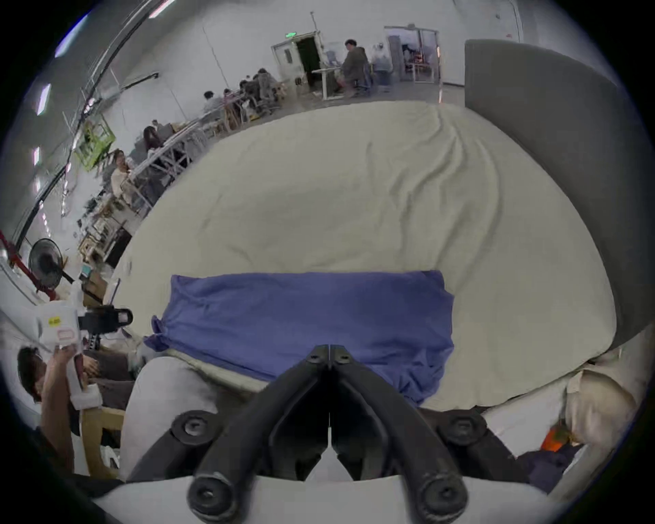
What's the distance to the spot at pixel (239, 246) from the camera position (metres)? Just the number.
0.426
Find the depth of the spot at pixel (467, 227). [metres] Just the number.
0.319
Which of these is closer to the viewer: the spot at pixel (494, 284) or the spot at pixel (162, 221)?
spot at pixel (494, 284)
